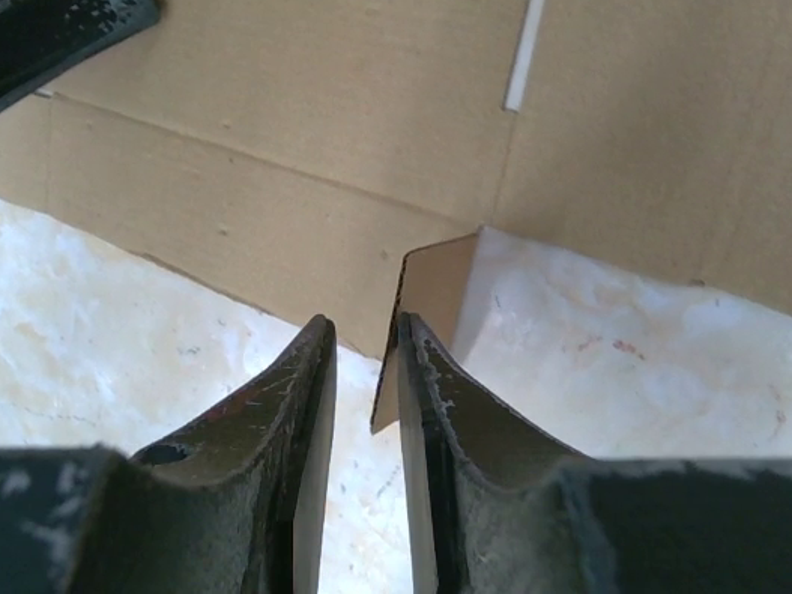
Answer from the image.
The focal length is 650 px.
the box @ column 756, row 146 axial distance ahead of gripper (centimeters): 2.5
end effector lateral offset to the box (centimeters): 8.5 right
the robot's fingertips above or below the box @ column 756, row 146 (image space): below
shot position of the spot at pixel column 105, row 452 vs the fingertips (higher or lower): lower
